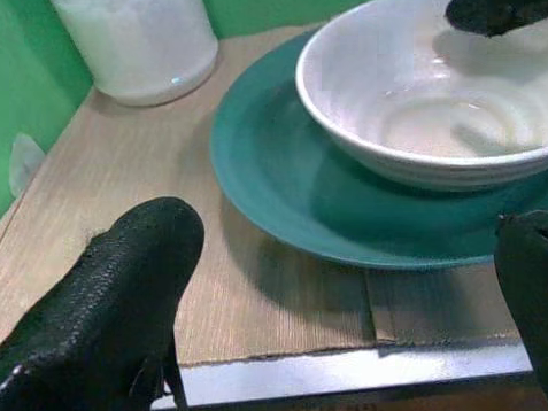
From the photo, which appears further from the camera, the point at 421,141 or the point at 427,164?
the point at 421,141

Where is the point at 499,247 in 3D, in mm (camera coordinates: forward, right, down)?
(95, 47, 9)

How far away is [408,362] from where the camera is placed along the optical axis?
0.622ft

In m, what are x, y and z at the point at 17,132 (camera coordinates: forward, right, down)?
(0.320, -0.170, -0.049)

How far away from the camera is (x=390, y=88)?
0.27m

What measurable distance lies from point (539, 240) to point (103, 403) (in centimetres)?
7.3

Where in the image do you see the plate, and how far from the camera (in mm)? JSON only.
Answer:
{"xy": [280, 193], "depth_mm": 241}

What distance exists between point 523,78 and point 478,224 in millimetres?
92

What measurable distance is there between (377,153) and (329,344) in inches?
3.32

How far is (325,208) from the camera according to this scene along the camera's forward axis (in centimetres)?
23.5

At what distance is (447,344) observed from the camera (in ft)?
0.62

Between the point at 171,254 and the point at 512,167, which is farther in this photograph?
the point at 512,167

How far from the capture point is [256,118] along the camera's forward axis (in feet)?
0.92

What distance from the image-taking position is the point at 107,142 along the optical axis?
339 mm

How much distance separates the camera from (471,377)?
17.9cm

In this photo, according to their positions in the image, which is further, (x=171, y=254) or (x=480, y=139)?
(x=480, y=139)

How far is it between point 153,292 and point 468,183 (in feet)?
0.49

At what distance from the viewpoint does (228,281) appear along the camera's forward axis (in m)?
0.24
